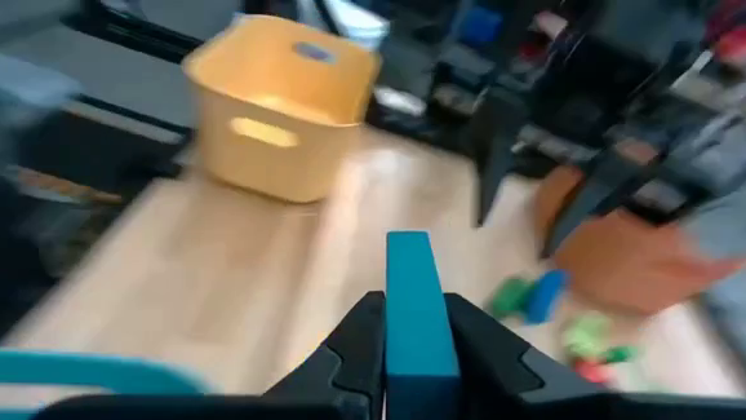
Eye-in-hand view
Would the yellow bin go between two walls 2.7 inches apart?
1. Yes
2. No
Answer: 2
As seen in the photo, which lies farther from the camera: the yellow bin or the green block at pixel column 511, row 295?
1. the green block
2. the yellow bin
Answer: 2
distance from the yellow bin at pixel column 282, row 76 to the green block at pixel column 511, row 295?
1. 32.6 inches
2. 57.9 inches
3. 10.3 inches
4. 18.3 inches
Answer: 4
